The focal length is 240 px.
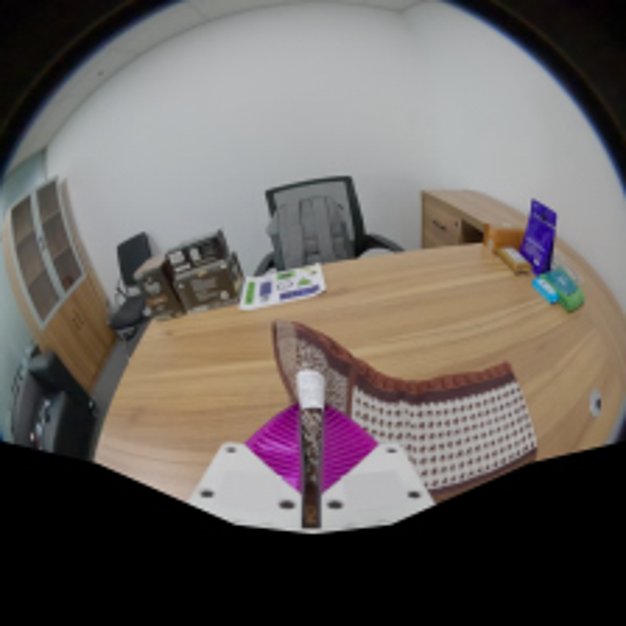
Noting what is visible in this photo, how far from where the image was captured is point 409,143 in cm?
128.1

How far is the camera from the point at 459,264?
52.5cm

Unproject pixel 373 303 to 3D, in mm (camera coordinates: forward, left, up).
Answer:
(464, -115, 17)

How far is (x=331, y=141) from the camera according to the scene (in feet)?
4.137

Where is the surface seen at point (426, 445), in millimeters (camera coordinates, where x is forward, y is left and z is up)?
(231, -131, -155)

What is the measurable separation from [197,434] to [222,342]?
0.195m

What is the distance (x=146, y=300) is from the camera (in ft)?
1.632

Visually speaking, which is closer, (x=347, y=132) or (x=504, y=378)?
(x=504, y=378)

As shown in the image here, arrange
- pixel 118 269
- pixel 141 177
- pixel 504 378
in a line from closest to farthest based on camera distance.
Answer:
pixel 504 378
pixel 141 177
pixel 118 269

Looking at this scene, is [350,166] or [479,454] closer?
[479,454]

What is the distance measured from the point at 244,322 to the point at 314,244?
556mm

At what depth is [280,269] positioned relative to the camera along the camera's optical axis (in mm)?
985

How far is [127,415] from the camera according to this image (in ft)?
1.056

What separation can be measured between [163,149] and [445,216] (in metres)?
1.767

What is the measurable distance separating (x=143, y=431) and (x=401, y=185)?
182.0cm

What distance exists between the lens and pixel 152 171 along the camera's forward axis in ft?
3.874

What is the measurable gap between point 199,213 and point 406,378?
63.81 inches

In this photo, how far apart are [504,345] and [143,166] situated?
2020 millimetres

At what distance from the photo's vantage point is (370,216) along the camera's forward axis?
1582 millimetres

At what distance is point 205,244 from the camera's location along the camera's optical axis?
0.461 meters

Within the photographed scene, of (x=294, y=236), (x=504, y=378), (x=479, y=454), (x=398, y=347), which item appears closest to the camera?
(x=479, y=454)

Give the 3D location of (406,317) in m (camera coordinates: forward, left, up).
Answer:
(0.417, -0.167, -0.009)

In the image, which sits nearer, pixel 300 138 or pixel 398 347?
pixel 398 347
